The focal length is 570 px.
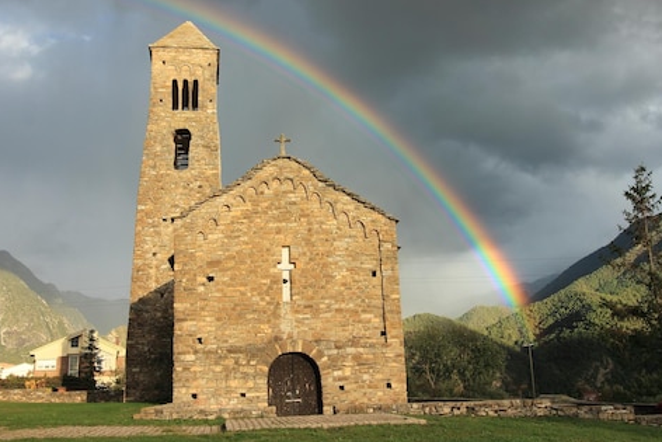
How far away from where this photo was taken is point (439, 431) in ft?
46.8

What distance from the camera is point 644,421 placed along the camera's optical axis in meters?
17.9

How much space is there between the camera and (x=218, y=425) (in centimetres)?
1598

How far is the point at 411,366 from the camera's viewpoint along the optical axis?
54109 mm

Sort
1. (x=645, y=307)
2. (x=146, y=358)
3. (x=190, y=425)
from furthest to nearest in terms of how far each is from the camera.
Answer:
1. (x=146, y=358)
2. (x=645, y=307)
3. (x=190, y=425)

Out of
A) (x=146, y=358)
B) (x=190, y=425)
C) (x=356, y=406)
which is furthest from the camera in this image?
(x=146, y=358)

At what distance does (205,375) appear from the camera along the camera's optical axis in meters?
19.8

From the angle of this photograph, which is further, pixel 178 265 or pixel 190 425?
pixel 178 265

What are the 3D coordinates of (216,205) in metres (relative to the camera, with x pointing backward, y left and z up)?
(-21.66, 4.35, 0.59)

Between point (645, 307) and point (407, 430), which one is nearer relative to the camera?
point (407, 430)

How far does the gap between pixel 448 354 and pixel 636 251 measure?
2786 centimetres

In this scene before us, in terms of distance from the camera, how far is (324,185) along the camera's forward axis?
22.3 metres

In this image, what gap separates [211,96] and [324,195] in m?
17.7

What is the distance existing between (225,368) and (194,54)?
79.6 ft

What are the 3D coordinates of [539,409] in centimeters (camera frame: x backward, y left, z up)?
(-1909, -675, -609)

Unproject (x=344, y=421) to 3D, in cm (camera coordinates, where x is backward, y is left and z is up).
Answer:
(-1586, -35, -546)

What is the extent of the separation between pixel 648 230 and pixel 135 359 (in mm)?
25944

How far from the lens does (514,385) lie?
57.2 meters

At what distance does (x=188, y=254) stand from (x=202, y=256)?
520 millimetres

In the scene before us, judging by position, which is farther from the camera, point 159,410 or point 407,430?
point 159,410

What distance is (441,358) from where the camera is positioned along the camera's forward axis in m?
52.5

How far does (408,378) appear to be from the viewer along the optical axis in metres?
51.7

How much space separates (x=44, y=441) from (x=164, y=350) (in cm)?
1880
